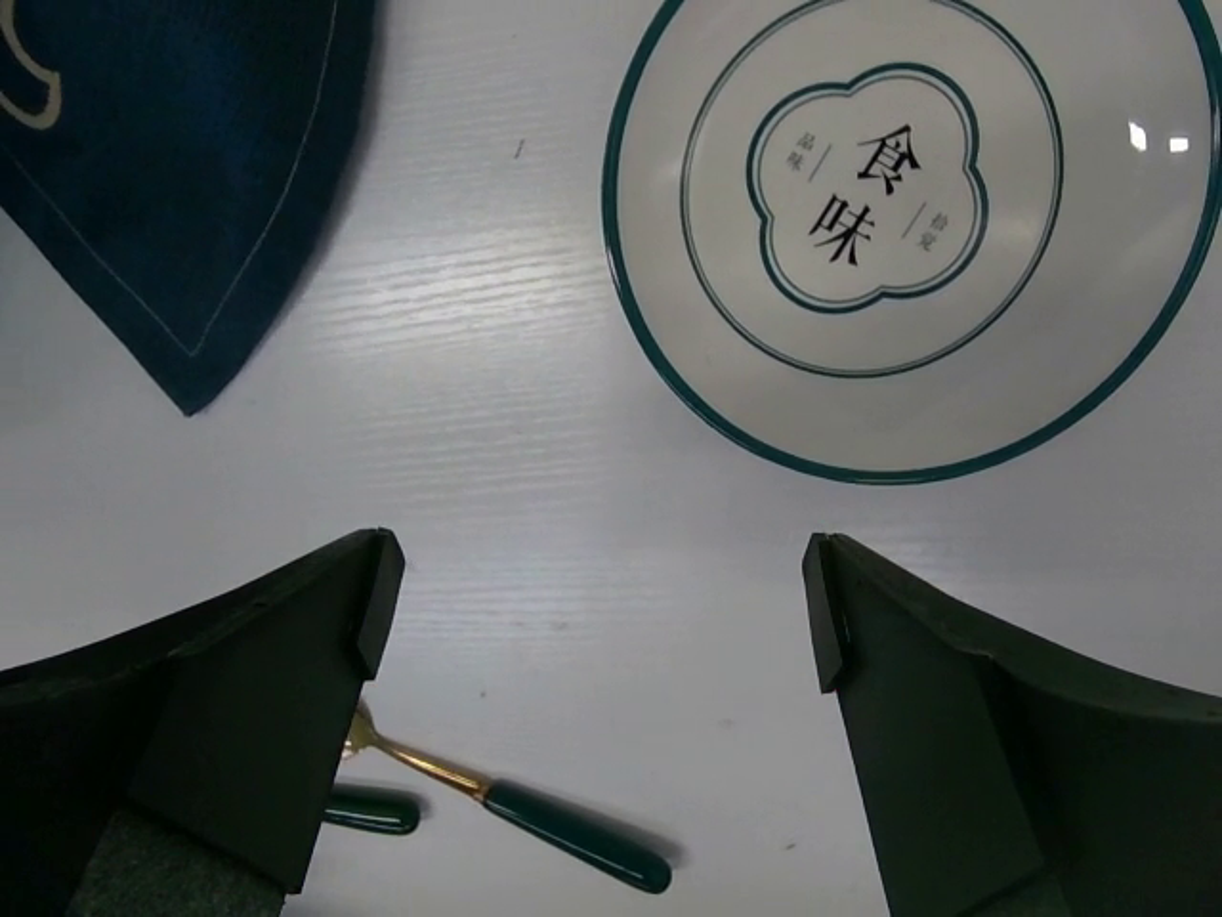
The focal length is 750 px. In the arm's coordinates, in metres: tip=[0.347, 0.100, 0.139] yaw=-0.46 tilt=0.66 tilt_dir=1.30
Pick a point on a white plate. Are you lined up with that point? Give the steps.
White plate: at (909, 228)
Spot straight below the gripper: (664, 429)
Gap right in the picture ≈ 0.079 m
Gap up in the picture ≈ 0.069 m
Picture right, in the arm's axes = (cos(yaw), sin(yaw)) = (cos(-0.46), sin(-0.46)) = (0.896, -0.444)
Picture up, in the arm's axes = (-sin(yaw), cos(yaw)) = (0.444, 0.896)
Move = gap right · picture right + gap up · picture up = 0.079 · (0.896, -0.444) + 0.069 · (0.444, 0.896) = (0.101, 0.027) m
Goal = tip + move = (0.347, 0.100) + (0.101, 0.027) = (0.448, 0.127) m
Length of the move = √(0.101² + 0.027²) = 0.105 m
Lined up (within 0.02 m)? 0.105 ≥ 0.02, so no
